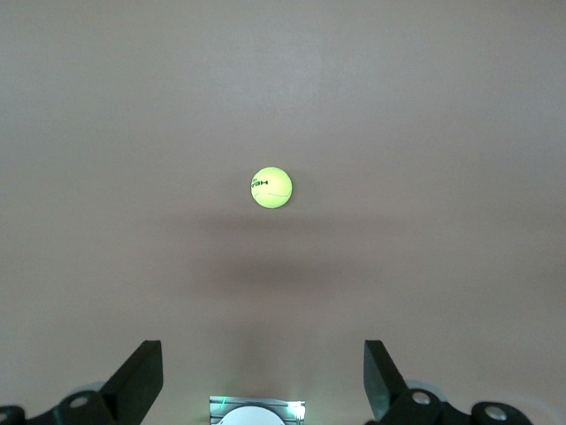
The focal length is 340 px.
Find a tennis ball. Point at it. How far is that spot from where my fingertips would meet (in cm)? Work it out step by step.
Where the fingertips would meet: pixel (264, 346), depth ≈ 16.4 cm
Tennis ball: pixel (271, 186), depth ≈ 52.7 cm
Forward = object depth - fingertip depth = 52.7 - 16.4 = 36.3 cm
Right of the fingertips ≈ -1.1 cm
Down from the fingertips ≈ -10.8 cm
Total distance = sqrt(forward^2 + right^2 + down^2) = sqrt(36.3^2 + (-1.1)^2 + (-10.8)^2) = 37.9 cm
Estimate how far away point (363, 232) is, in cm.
59.8
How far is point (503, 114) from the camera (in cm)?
54.7
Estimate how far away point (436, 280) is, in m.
0.61
